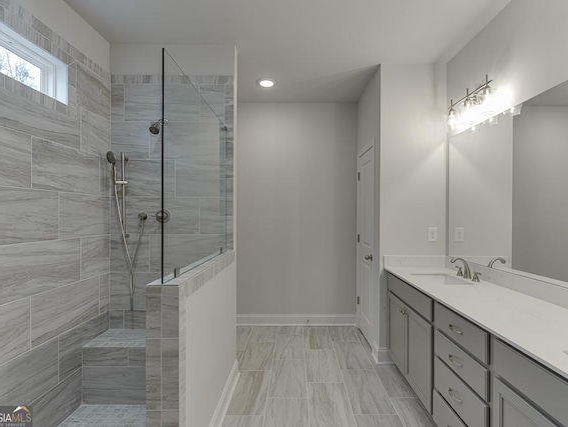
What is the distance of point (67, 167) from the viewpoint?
87.1 inches

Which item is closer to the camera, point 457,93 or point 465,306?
point 465,306

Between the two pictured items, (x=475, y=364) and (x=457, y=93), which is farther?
(x=457, y=93)

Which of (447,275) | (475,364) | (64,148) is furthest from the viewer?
(447,275)

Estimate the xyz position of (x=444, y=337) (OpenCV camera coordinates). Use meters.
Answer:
(0.88, 0.68, 1.84)

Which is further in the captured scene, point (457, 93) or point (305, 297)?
point (305, 297)

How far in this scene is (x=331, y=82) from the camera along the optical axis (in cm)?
338

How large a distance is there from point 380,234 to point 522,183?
1.16 metres

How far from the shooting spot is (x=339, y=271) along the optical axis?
4.01 m

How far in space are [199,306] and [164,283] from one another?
0.33 metres

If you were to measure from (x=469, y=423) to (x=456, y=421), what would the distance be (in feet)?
0.49

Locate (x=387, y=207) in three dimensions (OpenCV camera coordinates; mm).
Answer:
(914, -53, 2945)

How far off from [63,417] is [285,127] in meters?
3.29

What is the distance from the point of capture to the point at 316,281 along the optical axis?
401 cm

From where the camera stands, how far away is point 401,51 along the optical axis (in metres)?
2.74

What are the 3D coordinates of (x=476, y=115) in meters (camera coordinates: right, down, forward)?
(1.42, -0.72, 2.46)

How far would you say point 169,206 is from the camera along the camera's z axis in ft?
5.55

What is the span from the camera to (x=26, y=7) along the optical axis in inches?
76.5

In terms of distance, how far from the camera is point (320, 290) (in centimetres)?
401

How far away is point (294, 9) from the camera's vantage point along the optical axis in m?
2.21

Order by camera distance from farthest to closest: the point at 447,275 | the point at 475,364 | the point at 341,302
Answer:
the point at 341,302 → the point at 447,275 → the point at 475,364

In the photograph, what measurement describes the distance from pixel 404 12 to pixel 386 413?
2659 mm

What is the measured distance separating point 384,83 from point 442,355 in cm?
222
